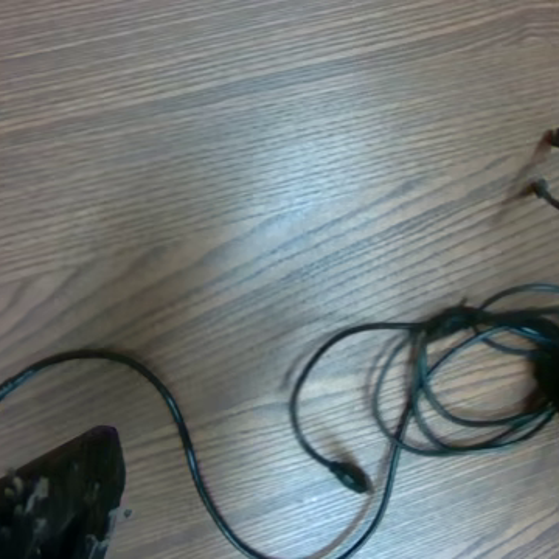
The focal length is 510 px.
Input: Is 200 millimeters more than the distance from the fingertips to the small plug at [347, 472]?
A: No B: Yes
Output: A
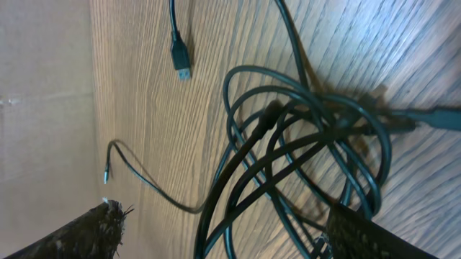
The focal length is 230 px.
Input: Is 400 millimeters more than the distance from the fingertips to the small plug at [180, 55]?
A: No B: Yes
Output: B
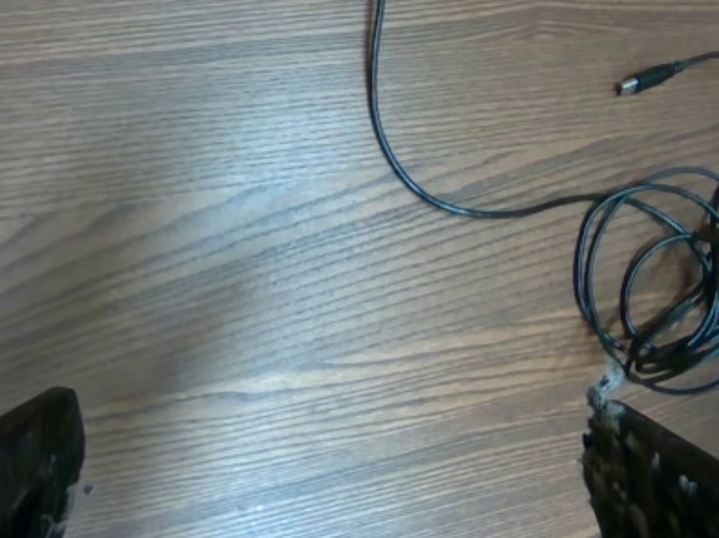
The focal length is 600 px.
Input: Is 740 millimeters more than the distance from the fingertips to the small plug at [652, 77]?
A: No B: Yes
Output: B
